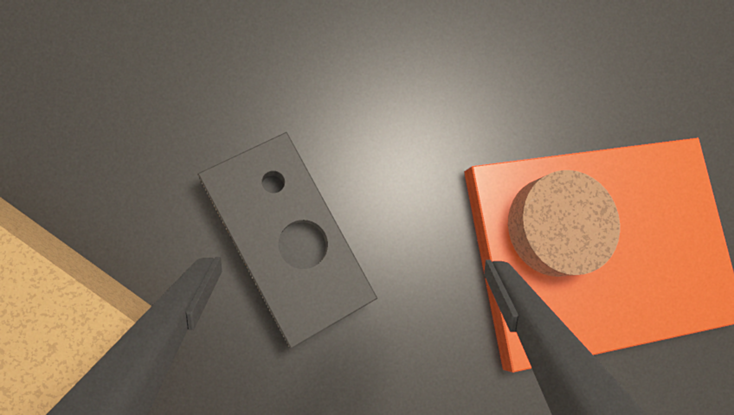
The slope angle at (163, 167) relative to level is 0 deg.
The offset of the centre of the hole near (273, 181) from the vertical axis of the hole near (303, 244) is 2.5cm.
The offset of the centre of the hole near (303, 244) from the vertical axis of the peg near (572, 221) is 10.0cm.
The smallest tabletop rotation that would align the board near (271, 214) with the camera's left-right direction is 61 deg.
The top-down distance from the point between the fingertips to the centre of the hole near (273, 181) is 3.9cm.
